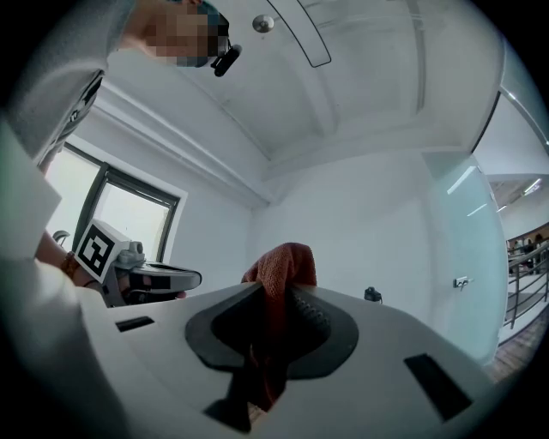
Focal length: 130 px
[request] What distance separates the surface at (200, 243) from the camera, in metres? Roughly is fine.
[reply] Approximately 1.4 m.
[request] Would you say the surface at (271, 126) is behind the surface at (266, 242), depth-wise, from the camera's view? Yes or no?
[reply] Yes
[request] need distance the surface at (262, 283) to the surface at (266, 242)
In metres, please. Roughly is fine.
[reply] ~1.7 m
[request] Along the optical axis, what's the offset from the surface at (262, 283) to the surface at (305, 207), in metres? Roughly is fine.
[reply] 1.5 m more distance.
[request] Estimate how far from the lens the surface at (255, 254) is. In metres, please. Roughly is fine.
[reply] I'd say 1.8 m.
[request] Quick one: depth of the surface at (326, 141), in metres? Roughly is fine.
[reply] Approximately 1.9 m.
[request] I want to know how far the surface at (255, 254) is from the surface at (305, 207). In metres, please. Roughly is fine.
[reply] That's roughly 1.0 m.
